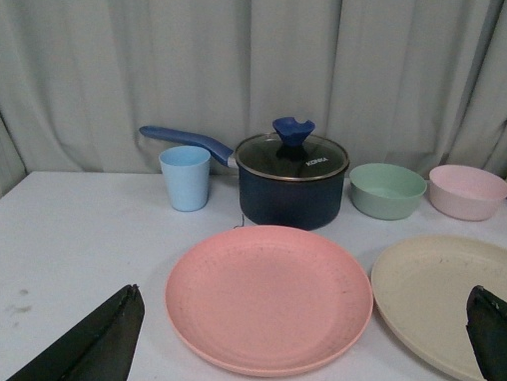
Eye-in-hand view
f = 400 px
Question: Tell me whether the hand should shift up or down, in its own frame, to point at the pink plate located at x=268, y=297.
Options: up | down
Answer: down

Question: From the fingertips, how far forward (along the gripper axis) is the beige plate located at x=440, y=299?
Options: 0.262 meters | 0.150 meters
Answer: 0.262 meters

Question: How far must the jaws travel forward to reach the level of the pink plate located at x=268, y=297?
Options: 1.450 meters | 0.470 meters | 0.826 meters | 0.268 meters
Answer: 0.268 meters

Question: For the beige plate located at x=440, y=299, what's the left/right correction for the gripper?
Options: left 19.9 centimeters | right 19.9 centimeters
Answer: right 19.9 centimeters

